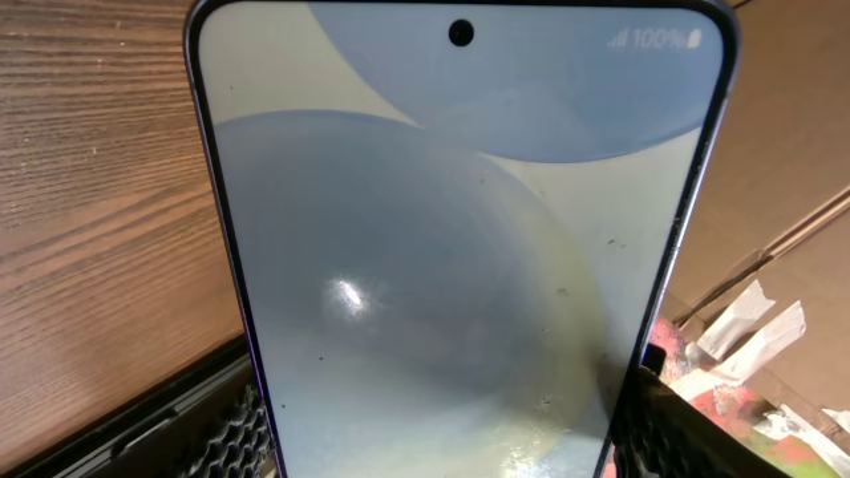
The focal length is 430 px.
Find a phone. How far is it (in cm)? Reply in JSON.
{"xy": [452, 267], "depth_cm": 8.0}
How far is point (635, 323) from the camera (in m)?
0.083
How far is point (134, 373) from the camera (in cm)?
29.6
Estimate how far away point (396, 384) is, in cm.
9.3
